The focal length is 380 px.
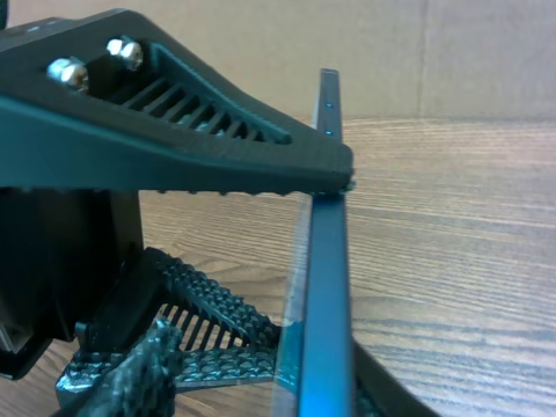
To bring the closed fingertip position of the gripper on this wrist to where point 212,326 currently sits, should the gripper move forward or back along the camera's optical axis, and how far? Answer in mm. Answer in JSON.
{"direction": "forward", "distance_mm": 51}

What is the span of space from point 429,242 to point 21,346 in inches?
11.54

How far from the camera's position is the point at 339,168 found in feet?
0.27

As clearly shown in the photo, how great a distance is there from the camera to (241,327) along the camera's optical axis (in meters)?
0.14

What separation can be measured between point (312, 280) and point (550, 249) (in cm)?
30.4

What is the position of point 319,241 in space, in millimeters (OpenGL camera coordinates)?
(8, -6, -73)

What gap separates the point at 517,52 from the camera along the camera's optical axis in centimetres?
37.8

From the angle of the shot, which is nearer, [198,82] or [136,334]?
[198,82]

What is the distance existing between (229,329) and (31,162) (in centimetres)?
9.8

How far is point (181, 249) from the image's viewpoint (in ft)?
1.24

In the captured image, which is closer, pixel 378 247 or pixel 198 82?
pixel 198 82

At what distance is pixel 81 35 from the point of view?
0.08 m

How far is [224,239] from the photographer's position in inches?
14.77

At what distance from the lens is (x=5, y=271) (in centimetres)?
8.7

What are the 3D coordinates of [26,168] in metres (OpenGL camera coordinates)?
(-0.046, 0.007, -0.066)

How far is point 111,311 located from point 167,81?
90mm

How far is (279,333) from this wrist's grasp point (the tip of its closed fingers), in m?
0.05

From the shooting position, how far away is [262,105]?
9.4cm

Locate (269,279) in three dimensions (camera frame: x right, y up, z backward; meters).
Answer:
(-0.008, -0.062, -0.326)

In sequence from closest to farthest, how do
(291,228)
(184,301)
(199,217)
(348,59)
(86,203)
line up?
1. (86,203)
2. (184,301)
3. (291,228)
4. (199,217)
5. (348,59)

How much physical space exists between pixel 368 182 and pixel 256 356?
292 millimetres

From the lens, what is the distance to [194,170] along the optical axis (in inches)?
2.85

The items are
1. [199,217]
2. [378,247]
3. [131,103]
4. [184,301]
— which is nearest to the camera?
[131,103]

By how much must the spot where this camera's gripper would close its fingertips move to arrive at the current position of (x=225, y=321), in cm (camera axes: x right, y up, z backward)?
(-1.4, -0.9, -4.8)

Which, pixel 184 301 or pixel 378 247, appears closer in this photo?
pixel 184 301

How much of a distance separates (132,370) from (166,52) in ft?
0.25

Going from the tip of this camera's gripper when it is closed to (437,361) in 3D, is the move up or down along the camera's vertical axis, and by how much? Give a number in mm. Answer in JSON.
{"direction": "down", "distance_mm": 65}
